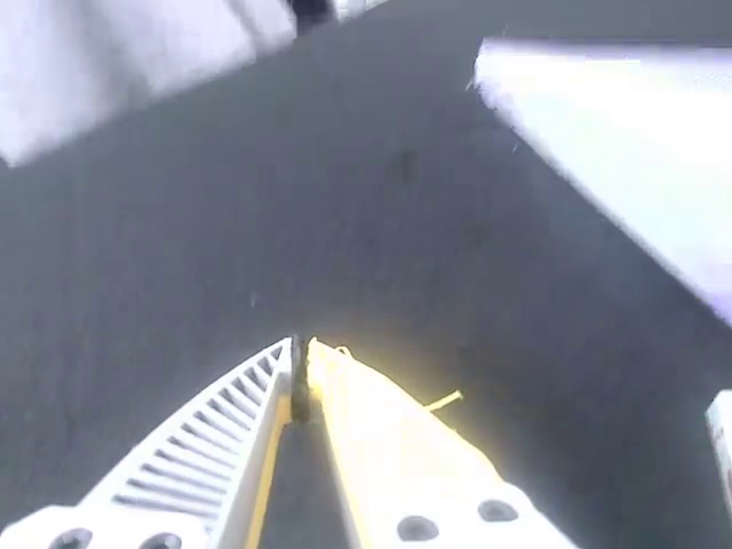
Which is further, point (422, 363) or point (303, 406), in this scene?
point (422, 363)

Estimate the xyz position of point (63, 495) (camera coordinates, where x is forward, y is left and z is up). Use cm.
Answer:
(24.0, 13.4, -10.5)

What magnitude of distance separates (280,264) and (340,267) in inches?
1.45

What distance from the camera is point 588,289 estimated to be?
23.1 centimetres

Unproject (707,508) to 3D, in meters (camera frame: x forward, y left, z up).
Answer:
(0.170, -0.117, -0.079)

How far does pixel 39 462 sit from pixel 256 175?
0.663 feet

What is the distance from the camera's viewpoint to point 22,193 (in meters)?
0.413

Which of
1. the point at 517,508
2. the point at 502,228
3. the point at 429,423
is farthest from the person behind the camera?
the point at 502,228

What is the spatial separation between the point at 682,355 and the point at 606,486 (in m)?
0.061

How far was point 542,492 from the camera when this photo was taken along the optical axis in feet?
0.615

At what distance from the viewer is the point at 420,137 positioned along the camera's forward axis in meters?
0.323

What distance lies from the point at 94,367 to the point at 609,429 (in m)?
0.256

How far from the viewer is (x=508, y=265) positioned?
25.4cm

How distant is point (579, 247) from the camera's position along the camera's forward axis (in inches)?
9.67

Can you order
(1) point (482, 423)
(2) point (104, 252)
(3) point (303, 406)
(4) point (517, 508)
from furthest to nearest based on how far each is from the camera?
(2) point (104, 252) → (1) point (482, 423) → (3) point (303, 406) → (4) point (517, 508)

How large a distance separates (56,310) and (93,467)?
12.2 centimetres

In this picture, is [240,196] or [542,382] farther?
[240,196]

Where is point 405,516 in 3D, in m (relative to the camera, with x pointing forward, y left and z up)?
(0.073, -0.007, -0.035)

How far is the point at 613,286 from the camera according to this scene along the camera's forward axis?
229 mm

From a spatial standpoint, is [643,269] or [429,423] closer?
[429,423]

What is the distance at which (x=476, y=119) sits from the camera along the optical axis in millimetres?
317

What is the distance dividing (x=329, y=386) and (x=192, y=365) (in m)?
0.178

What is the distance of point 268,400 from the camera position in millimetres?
104
